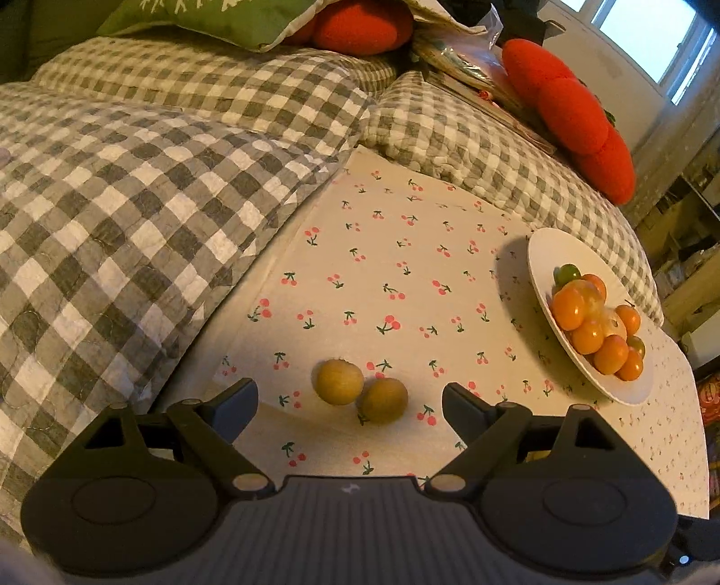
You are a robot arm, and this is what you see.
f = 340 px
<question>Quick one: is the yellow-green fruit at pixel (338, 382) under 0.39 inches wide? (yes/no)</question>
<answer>no</answer>
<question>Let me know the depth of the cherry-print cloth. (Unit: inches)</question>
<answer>10.0 inches</answer>
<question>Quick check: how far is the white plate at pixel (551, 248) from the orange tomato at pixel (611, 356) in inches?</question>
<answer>5.2 inches</answer>
